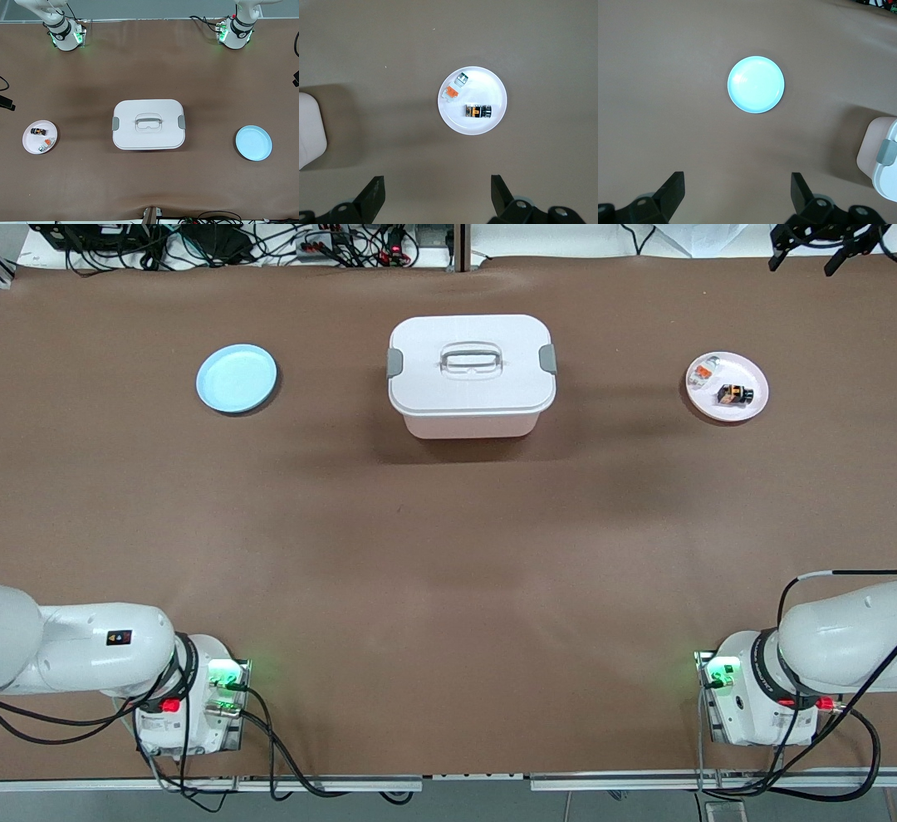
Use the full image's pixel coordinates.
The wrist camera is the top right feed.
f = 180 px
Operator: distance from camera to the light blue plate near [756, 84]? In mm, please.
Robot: About 605 mm from the camera.
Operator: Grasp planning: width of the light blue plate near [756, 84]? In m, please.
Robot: Around 0.188 m, I'd say.
